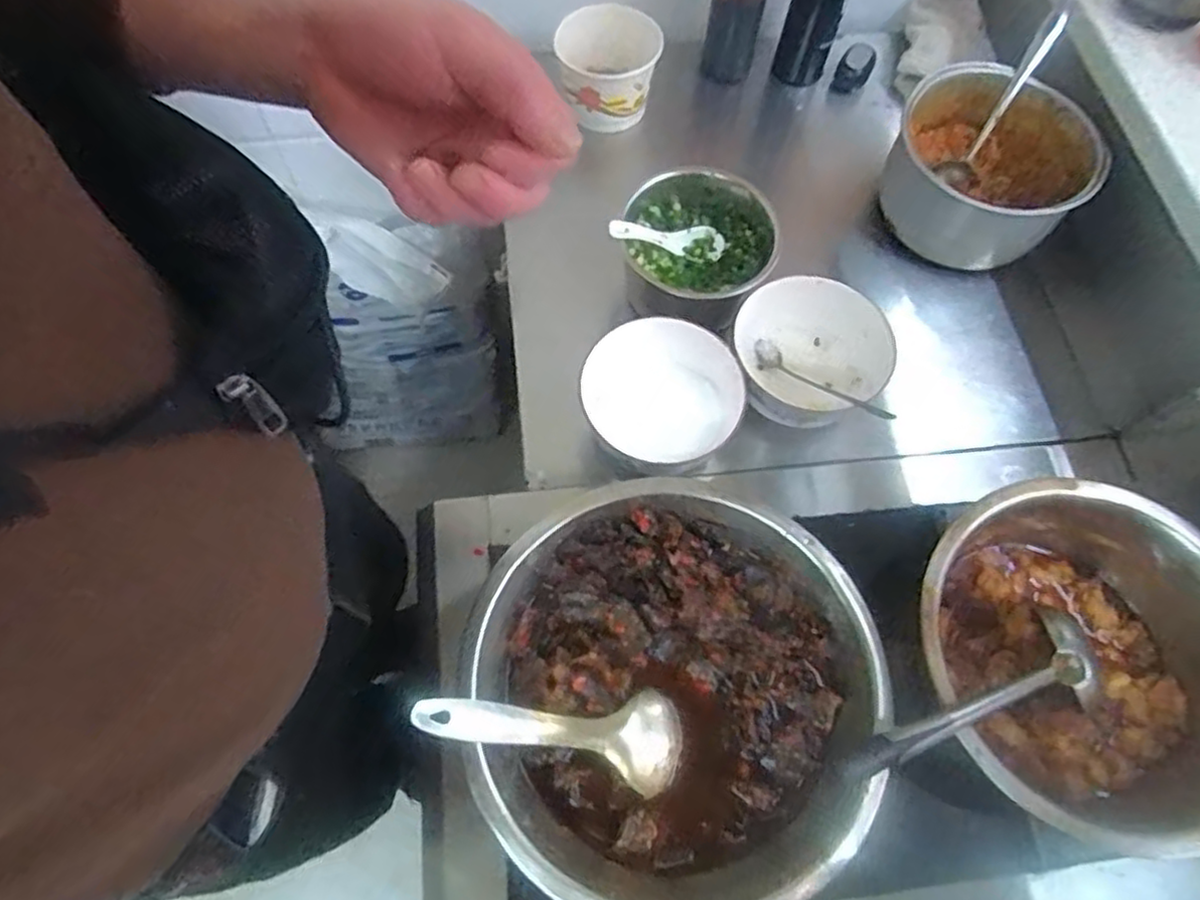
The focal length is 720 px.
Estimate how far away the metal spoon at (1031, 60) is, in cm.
78.5
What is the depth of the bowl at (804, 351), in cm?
70.3
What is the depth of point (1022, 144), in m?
0.72
